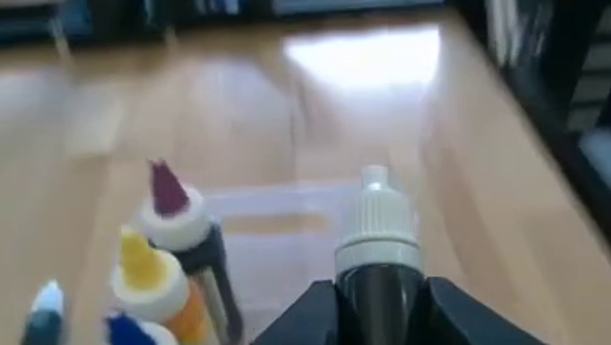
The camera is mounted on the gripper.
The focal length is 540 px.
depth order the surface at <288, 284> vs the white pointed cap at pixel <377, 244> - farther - the surface at <288, 284>
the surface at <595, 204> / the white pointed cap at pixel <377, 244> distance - 12.4 inches
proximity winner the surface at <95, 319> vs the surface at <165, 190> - the surface at <165, 190>
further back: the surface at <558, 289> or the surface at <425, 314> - the surface at <558, 289>
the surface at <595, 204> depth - 14.2 inches
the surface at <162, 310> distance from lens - 8.1 inches
